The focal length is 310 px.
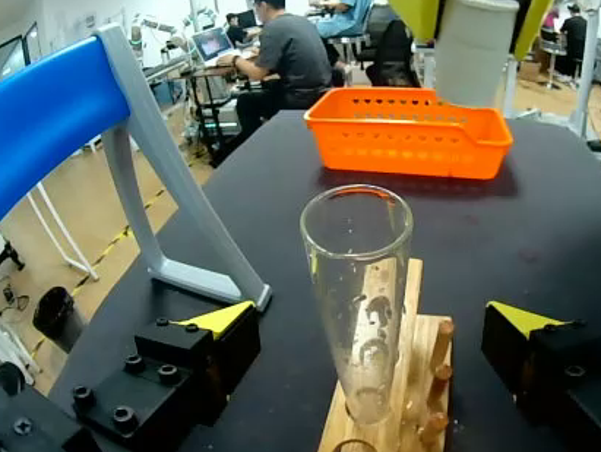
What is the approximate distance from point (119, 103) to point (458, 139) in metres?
0.37

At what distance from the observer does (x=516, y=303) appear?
0.765ft

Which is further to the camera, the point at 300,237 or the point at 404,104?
the point at 404,104

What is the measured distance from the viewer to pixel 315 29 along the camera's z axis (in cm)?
154.6

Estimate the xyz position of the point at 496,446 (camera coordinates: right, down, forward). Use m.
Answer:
(0.125, 0.167, 0.148)

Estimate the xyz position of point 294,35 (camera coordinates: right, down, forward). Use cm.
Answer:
(-7.6, -98.9, 142.1)

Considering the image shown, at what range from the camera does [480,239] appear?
0.30 m

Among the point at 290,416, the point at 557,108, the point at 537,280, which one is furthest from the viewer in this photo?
the point at 557,108

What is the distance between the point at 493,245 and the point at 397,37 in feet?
4.08

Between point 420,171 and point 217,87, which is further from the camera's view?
point 217,87

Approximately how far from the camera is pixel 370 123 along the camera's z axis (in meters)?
0.38

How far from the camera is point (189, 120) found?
2.89 metres

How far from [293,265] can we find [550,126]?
59.7 centimetres

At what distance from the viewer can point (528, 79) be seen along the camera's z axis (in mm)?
3012

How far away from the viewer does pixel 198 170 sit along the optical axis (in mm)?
2297

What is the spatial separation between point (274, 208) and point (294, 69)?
1.37m

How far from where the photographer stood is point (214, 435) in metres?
0.21

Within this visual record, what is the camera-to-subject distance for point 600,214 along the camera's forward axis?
27.3 cm

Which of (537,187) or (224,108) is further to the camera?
(224,108)

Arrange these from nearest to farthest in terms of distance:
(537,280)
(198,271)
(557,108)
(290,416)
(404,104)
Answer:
1. (290,416)
2. (537,280)
3. (198,271)
4. (404,104)
5. (557,108)

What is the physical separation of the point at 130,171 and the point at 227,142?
86.40 inches

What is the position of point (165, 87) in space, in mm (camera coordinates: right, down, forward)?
(-2117, -1955, 4011)

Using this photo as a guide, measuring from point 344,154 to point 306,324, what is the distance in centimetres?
25.9
